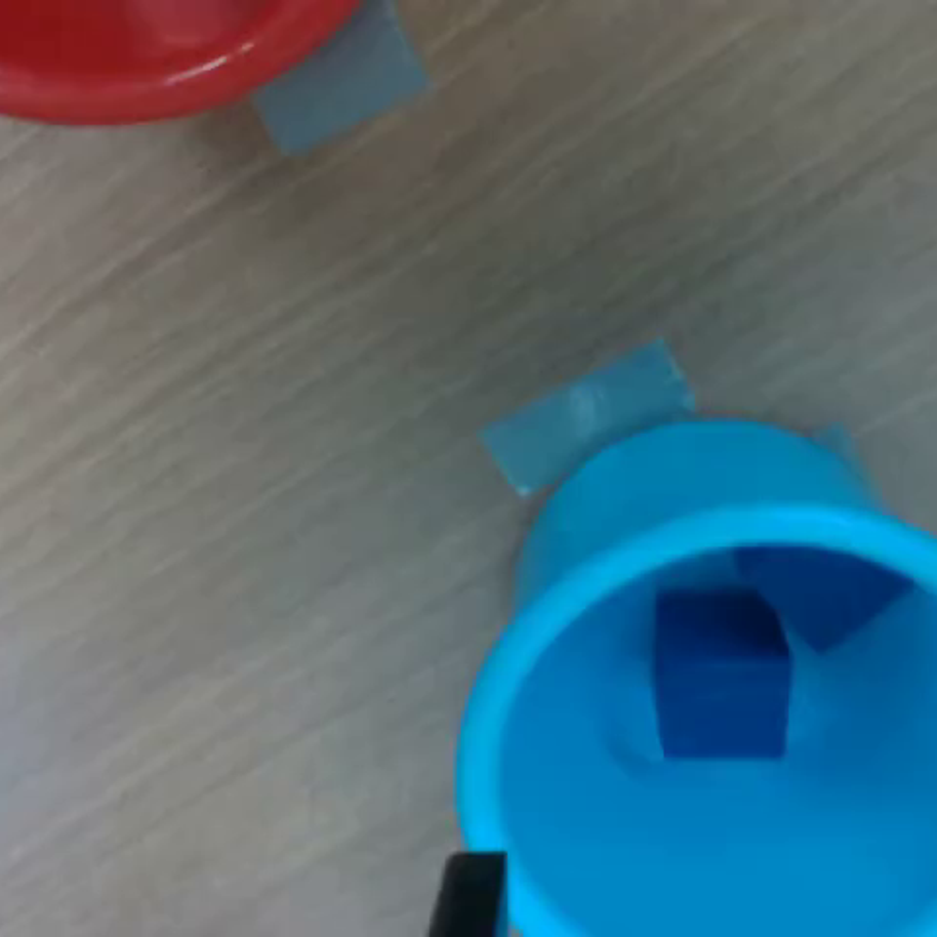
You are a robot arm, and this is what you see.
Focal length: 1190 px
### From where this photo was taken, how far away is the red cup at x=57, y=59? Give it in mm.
164

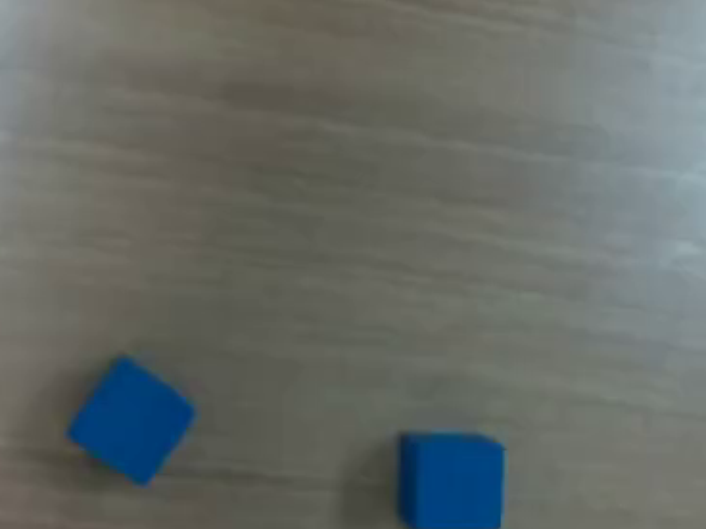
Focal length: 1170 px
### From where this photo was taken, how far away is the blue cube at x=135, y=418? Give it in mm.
312

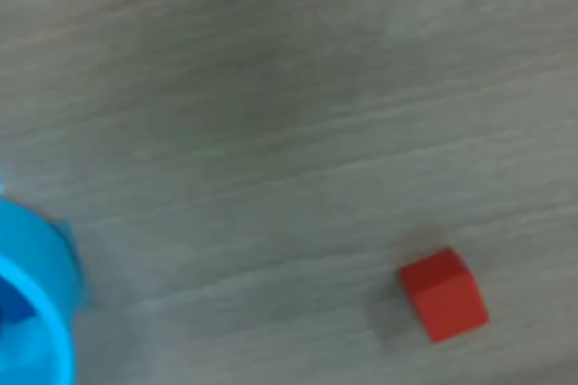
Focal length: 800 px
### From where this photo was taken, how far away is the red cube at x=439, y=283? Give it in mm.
334

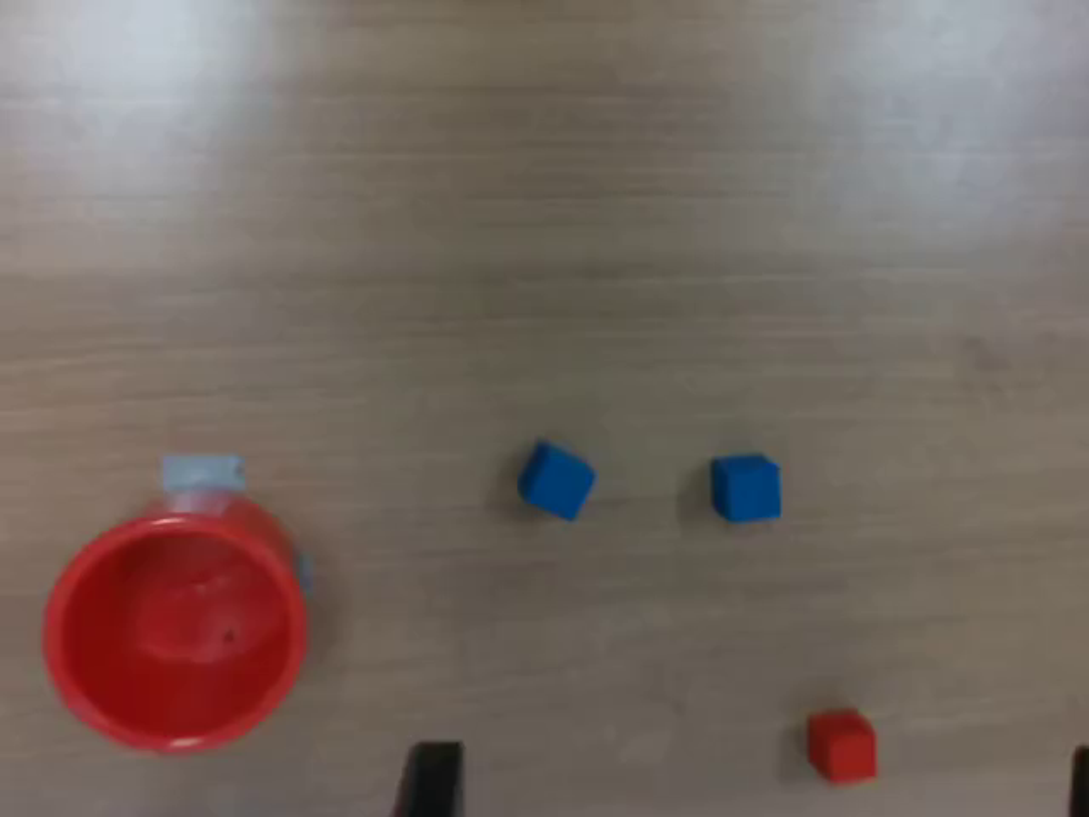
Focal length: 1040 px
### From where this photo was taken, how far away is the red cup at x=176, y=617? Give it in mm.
466

